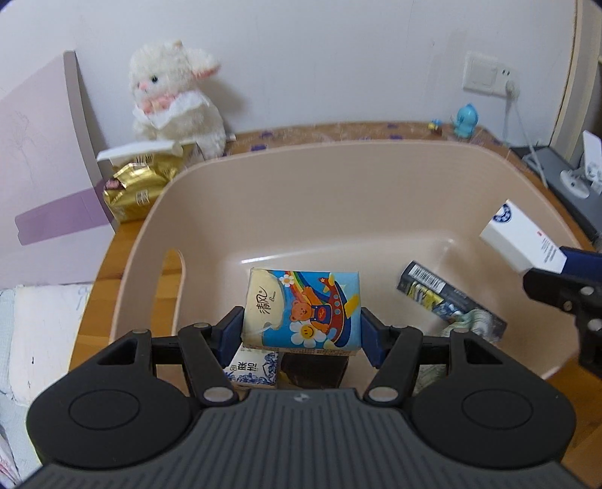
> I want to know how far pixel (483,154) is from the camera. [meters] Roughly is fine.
Its depth is about 0.21 m.
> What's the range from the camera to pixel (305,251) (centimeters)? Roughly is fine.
It's roughly 29 cm from the lens.
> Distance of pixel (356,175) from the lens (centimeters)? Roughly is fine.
The camera is 24 cm from pixel (356,175).
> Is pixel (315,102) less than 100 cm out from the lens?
yes
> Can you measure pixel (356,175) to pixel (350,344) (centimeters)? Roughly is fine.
Approximately 15 cm.
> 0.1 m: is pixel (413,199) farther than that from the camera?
yes
